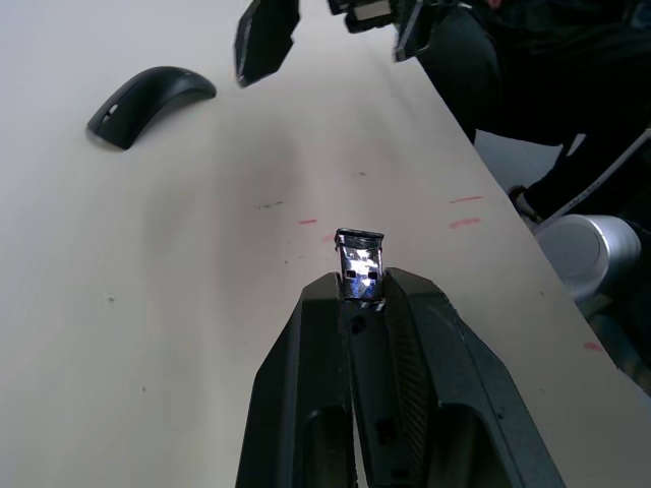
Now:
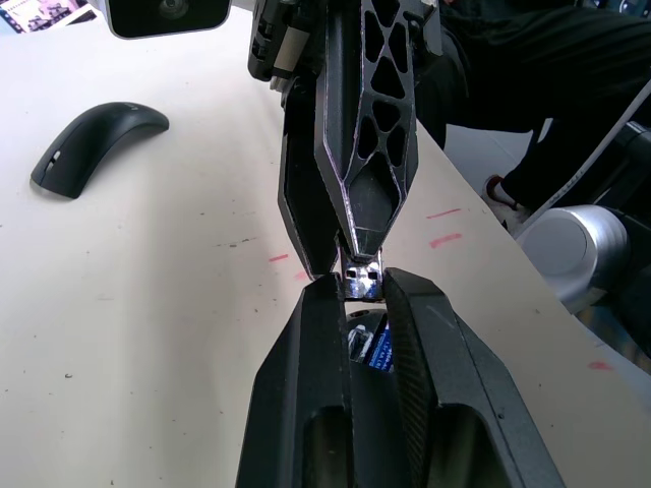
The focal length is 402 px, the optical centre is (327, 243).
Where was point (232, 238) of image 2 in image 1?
[267, 199]
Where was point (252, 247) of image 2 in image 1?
[285, 209]
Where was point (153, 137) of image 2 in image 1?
[200, 102]
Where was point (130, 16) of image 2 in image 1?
moved
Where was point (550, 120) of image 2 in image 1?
[582, 136]
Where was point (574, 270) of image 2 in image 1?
[584, 275]
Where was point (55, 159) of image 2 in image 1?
[111, 112]
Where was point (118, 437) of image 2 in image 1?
[153, 356]
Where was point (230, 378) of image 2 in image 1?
[256, 319]
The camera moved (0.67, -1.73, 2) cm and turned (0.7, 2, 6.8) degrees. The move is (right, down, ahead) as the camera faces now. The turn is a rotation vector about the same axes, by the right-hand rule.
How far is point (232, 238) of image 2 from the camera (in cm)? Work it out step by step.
Match in image 1: (267, 199)
Lens distortion: small
Corrected for the turn = (267, 199) rotated by (-0.7, -2, -6.8) degrees = (248, 212)
Parallax in y = 212 - 238 = -26 px
Pixels from centre = 212 - 243 = -31 px
Depth = (focal length * move down - pixels from centre * move ahead) / parallax = (402 * (-1.73) - (-31) * 2) / (-26) = (-695.46 - (-62)) / (-26) = -633.46 / (-26) = 24.4 cm
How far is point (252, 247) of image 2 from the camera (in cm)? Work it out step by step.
Match in image 1: (285, 209)
Lens distortion: small
Corrected for the turn = (285, 209) rotated by (-0.7, -2, -6.8) degrees = (267, 220)
Parallax in y = 220 - 247 = -27 px
Pixels from centre = 220 - 243 = -23 px
Depth = (focal length * move down - pixels from centre * move ahead) / parallax = (402 * (-1.73) - (-23) * 2) / (-27) = (-695.46 - (-46)) / (-27) = -649.46 / (-27) = 24.1 cm
